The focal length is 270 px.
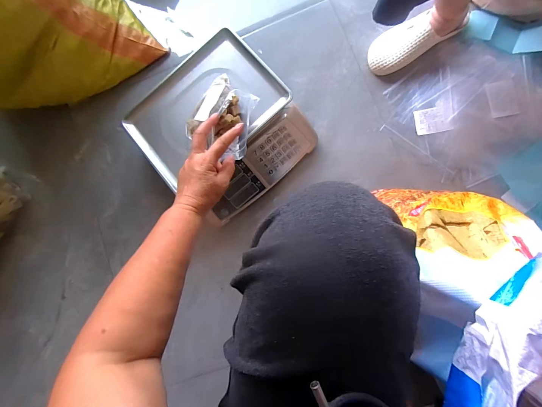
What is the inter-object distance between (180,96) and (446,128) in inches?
24.85

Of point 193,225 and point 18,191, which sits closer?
point 193,225

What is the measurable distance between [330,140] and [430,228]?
350mm

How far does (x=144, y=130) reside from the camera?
629 millimetres

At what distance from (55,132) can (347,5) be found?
88.1 centimetres

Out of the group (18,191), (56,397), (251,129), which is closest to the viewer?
(56,397)

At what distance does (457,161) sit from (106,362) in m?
0.752

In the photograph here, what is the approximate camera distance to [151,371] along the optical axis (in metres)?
0.280

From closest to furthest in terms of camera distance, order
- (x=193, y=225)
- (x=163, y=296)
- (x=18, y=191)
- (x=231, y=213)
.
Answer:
(x=163, y=296) → (x=193, y=225) → (x=231, y=213) → (x=18, y=191)

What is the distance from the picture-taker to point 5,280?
0.759 meters

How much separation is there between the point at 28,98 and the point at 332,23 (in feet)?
2.719

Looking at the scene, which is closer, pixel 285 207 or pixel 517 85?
pixel 285 207

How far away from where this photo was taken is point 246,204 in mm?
666

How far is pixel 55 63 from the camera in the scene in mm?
653

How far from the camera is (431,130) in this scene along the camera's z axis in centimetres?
64.1

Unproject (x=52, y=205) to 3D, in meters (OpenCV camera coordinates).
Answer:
(-0.616, 0.005, 0.755)

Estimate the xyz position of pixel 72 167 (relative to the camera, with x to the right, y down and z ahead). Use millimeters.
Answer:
(-557, -102, 753)

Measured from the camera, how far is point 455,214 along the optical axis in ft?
1.385

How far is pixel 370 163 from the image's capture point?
65.6cm

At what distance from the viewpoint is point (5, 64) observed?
61.6 cm

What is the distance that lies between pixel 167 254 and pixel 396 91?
65.1 centimetres

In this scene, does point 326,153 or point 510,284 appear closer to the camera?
point 510,284

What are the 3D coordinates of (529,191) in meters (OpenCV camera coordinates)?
(0.564, -0.026, 0.584)
